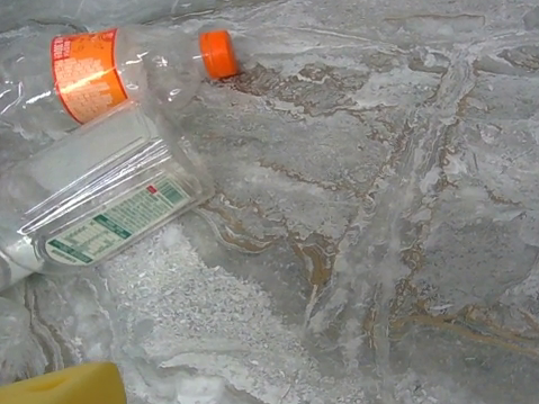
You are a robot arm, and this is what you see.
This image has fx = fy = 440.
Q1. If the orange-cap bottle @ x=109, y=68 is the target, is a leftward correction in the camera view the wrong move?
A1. No

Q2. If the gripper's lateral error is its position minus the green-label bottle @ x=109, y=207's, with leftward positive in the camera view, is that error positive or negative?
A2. Negative

